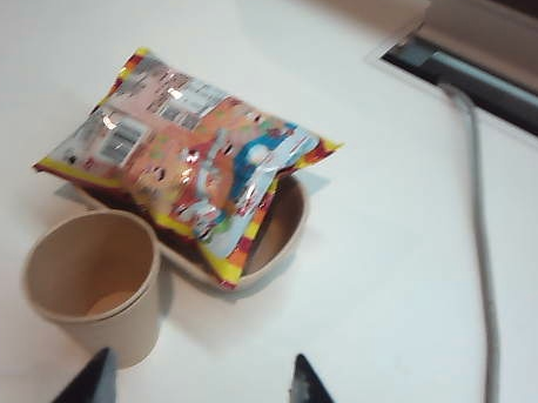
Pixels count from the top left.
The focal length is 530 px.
Q: What's the left-right separation from the fingertips to the cup near column 92, row 270?
A: left: 104 mm
Q: Camera-to-cup near column 92, row 270 range?
A: 367 mm
